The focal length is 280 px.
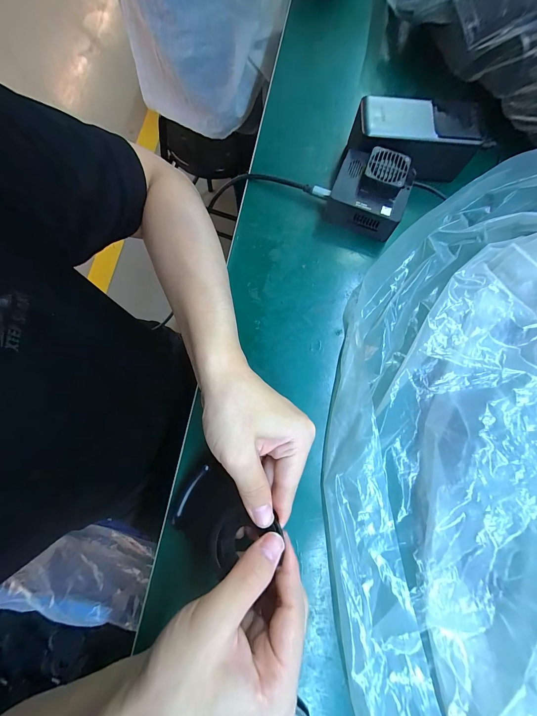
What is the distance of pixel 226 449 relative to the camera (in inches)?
6.97

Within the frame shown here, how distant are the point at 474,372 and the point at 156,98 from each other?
865 mm

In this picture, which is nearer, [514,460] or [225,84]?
[514,460]

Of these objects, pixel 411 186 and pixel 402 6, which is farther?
pixel 402 6

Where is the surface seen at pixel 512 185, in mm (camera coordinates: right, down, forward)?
(231, -164, 262)

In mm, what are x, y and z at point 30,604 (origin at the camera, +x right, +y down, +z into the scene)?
(-389, 403, 451)

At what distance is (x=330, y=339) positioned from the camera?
0.28 meters

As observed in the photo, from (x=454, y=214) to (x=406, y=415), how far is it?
215 millimetres

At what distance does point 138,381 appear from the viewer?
38.7 cm

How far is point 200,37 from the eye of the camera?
0.55 metres

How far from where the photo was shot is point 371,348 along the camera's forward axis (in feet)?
0.89

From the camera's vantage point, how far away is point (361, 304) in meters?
0.29

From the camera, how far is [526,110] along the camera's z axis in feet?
1.02

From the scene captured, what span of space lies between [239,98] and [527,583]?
943 millimetres

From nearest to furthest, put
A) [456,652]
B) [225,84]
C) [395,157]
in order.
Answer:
[456,652], [395,157], [225,84]

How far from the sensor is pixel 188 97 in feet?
2.11

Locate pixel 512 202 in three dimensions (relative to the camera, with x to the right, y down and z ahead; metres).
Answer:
(0.235, -0.149, 0.265)

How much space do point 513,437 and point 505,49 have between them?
41.3cm

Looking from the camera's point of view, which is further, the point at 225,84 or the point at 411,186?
the point at 225,84

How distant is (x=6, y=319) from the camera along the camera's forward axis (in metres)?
0.18

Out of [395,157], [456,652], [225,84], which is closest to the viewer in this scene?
[456,652]

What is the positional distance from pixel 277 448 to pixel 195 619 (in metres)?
0.10

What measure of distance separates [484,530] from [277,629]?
0.573 ft
